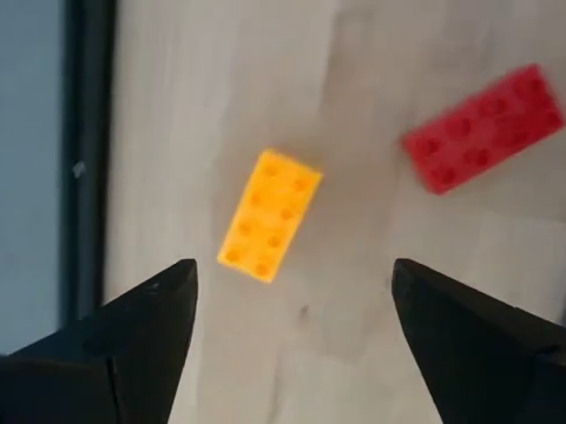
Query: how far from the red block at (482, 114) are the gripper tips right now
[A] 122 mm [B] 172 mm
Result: [A] 122 mm
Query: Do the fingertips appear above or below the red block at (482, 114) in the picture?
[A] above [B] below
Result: [B] below
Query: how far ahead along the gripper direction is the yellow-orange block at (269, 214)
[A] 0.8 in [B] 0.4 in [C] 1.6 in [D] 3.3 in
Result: [D] 3.3 in
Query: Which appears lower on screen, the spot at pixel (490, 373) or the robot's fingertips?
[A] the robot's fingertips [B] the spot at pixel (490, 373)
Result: [B] the spot at pixel (490, 373)
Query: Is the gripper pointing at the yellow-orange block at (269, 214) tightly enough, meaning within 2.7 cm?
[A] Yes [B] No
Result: [A] Yes
